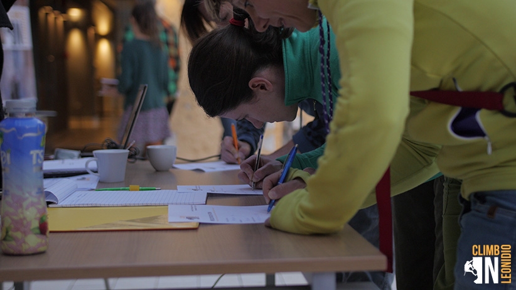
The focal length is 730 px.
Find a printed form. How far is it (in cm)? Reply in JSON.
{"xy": [217, 213], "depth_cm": 133.5}
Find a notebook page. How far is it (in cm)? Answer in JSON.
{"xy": [130, 198], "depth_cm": 147.0}
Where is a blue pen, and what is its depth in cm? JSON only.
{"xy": [284, 172], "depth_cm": 139.6}
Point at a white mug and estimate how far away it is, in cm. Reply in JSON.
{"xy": [110, 164], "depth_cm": 172.8}
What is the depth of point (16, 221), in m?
1.11
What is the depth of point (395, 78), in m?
1.05
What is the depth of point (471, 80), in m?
1.19
